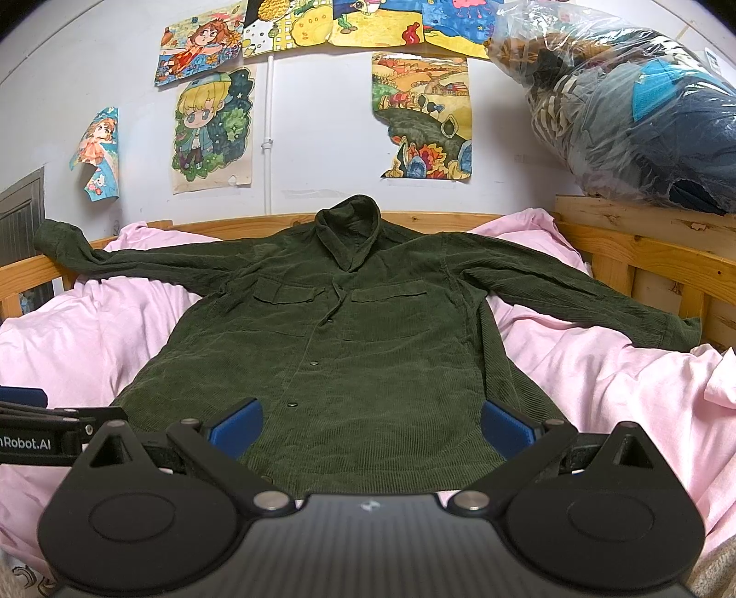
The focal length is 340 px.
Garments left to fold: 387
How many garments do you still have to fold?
I still have 387 garments left to fold.

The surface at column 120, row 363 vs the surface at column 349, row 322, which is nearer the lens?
The surface at column 120, row 363.

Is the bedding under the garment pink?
Yes, it's pink.

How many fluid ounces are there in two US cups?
There are 16 US fluid ounces in two US cups.

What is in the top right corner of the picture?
It is a clear plastic bag stuffed with what looks like clothes or fabric.

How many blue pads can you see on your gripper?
Two blue pads.

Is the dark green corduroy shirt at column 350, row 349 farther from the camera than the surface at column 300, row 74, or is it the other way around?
The surface at column 300, row 74.

